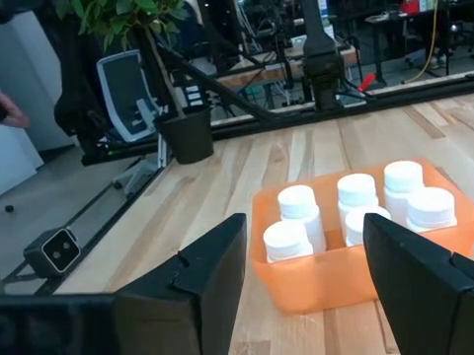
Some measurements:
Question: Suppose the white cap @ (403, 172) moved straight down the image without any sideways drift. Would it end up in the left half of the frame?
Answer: no

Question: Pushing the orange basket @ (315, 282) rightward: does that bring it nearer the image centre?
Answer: no

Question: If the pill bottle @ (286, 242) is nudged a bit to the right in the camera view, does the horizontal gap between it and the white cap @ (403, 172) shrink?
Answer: yes

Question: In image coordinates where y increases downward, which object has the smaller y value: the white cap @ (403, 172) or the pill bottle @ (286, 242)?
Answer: the white cap

